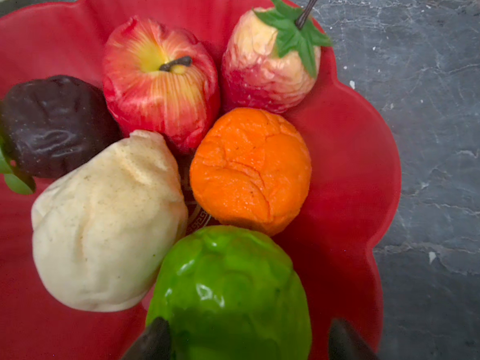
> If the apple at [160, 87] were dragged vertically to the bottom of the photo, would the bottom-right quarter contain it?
no
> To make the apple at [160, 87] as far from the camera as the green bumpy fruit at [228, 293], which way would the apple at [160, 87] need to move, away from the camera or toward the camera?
toward the camera
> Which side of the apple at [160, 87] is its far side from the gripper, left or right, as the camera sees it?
left
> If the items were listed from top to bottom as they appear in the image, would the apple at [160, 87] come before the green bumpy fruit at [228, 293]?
yes
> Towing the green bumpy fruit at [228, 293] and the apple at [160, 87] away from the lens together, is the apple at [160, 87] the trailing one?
no
